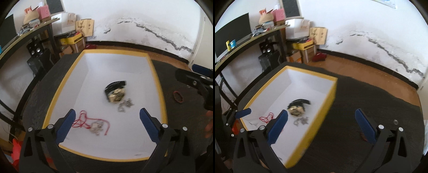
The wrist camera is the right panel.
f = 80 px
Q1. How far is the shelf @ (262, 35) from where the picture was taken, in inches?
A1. I'd say 19.4 inches.

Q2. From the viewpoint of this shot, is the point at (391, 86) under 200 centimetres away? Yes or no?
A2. yes

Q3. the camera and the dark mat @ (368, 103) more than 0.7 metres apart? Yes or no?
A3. no

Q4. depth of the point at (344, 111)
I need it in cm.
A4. I'd say 29.3 centimetres.

